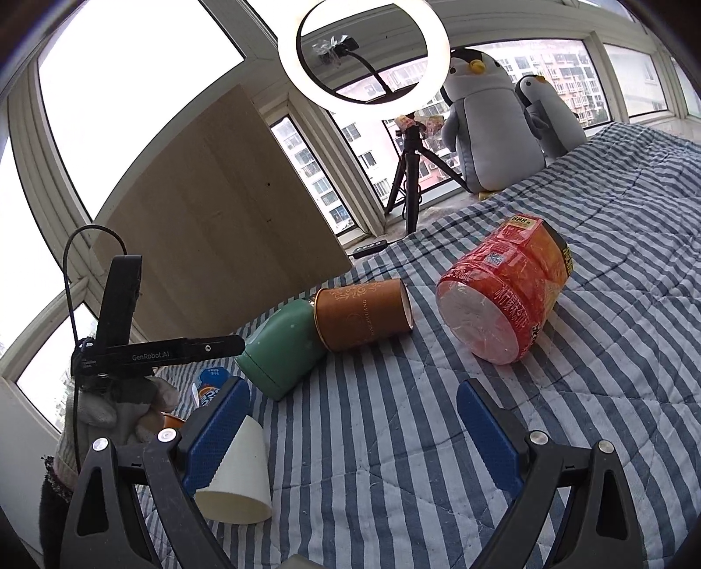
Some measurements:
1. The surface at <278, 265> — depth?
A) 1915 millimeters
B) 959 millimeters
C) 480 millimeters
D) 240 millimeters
C
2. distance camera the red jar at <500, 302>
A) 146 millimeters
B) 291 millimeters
A
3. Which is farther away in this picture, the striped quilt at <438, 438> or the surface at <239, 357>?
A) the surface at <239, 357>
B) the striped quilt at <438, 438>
A
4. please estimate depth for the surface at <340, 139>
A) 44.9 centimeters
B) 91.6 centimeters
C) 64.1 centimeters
A
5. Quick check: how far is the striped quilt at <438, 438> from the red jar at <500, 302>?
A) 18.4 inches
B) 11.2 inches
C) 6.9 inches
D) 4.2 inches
D
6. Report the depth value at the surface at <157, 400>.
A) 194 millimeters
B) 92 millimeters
A
